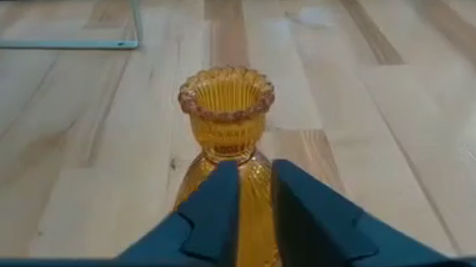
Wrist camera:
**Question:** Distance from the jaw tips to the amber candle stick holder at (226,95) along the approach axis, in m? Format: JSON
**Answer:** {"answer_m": 0.066}

